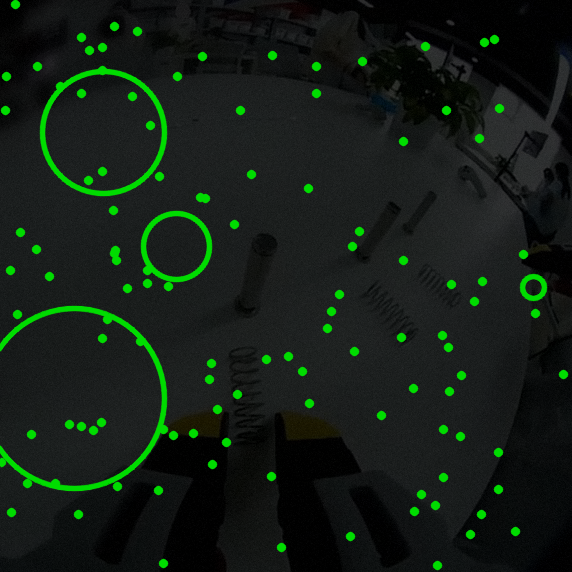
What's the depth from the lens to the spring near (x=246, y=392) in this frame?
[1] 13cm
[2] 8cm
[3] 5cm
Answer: 1
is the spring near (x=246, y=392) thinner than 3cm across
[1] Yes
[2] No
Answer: 1
